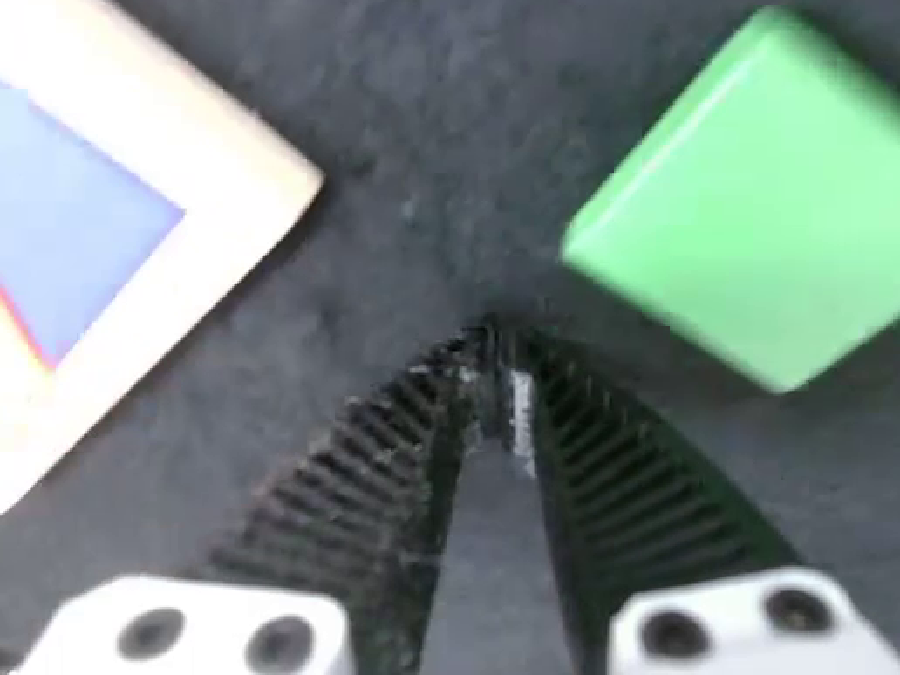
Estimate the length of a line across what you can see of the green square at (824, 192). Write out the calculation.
True size ≈ 3.9 cm
Endpoints: (704, 347), (898, 98)
Size in the image = sqrt((898 - 704)^2 + (347 - 98)^2) = 316 px
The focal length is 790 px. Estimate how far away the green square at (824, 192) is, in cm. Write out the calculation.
Distance from the camera = focal length * true size / size in the image = 790 * 3.9 / 316 = 9.8 cm
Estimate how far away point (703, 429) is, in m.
0.13
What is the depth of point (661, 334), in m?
0.12
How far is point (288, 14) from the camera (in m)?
0.10
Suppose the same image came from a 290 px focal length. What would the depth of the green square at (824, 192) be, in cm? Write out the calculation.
Distance from the camera = focal length * true size / size in the image = 290 * 3.9 / 316 = 3.6 cm
